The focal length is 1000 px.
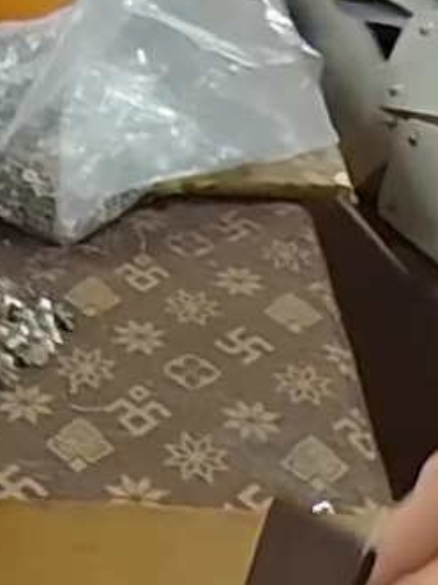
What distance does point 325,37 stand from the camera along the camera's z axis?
0.957m

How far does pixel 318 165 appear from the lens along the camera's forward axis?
0.552 metres

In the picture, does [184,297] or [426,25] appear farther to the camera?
[426,25]

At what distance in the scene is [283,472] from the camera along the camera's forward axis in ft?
1.289

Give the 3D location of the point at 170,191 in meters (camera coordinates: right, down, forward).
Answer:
(-0.026, -0.052, 0.528)

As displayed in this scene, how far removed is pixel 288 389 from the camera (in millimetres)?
430

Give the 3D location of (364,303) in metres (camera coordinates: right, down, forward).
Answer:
(0.114, 0.009, 0.798)

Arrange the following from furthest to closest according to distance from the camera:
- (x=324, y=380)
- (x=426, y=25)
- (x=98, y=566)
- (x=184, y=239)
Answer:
(x=426, y=25)
(x=184, y=239)
(x=324, y=380)
(x=98, y=566)

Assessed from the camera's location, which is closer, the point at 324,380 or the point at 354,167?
the point at 324,380

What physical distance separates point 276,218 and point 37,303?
144mm

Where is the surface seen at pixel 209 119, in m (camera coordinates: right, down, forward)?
(-0.006, -0.090, 0.530)

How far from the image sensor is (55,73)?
19.72 inches

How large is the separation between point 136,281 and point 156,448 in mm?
106

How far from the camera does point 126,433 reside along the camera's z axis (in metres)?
0.400

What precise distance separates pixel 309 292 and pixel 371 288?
32.5cm

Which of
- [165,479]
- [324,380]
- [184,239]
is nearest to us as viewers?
[165,479]

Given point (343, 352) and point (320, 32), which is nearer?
point (343, 352)

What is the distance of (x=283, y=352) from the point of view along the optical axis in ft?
1.465

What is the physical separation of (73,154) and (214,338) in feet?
0.387

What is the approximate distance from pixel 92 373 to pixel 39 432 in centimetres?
4.1

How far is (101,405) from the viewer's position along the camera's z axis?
0.410m

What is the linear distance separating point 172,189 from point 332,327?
120 mm

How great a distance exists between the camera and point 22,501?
1.182 feet
